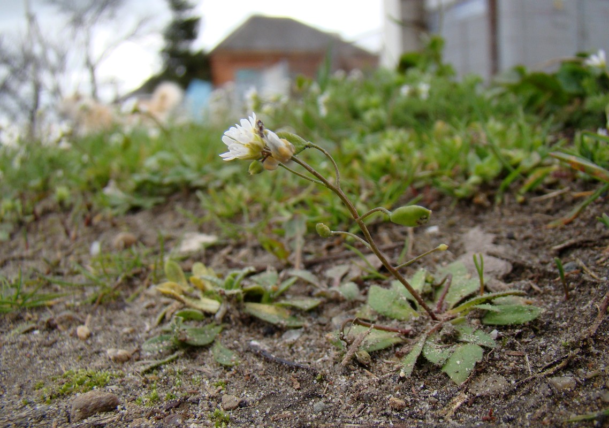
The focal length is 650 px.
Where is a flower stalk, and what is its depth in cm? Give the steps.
Location: (286, 152)
Edges: (237, 124), (436, 316)
Size in the image = √((436 - 237)² + (316 - 124)²) = 277 px
Physical size ≈ 4.9 cm
Distance = focal length · physical size / size in the image = 650 · 4.9 / 277 = 11.5 cm
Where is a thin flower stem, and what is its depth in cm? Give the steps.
Location: (365, 231)
Edges: (294, 155), (434, 320)
Size in the image = √((434 - 294)² + (320 - 155)²) = 216 px
Physical size ≈ 4.0 cm
Distance = focal length · physical size / size in the image = 650 · 4.0 / 216 = 12.0 cm
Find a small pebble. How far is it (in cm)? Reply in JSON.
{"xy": [92, 404], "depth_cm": 11.9}
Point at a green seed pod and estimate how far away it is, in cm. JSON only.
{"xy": [410, 215], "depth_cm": 11.7}
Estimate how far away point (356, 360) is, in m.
0.130
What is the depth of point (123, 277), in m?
0.172
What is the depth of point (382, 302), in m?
0.139
